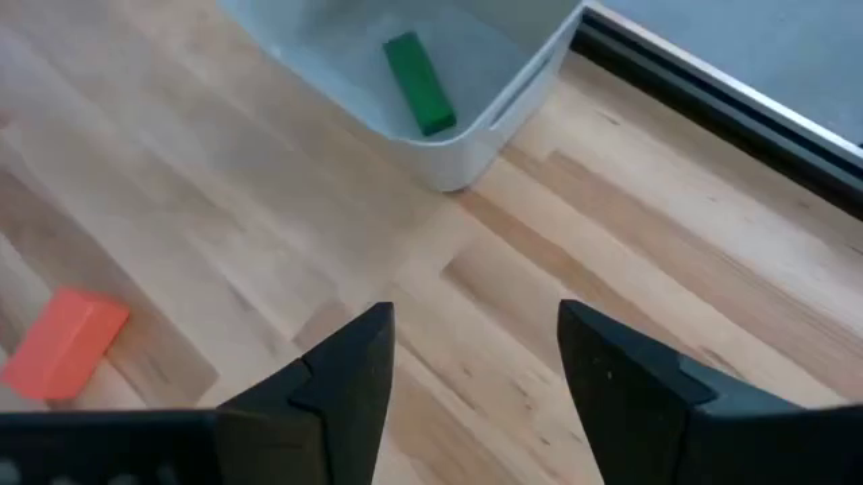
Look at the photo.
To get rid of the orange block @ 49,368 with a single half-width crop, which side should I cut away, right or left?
Left.
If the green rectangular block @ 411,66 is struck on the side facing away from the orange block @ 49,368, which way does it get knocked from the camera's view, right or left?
Left.
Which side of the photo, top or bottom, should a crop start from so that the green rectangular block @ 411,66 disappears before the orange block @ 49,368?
Top.
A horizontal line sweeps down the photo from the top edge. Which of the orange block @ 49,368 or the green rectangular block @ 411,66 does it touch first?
The green rectangular block.
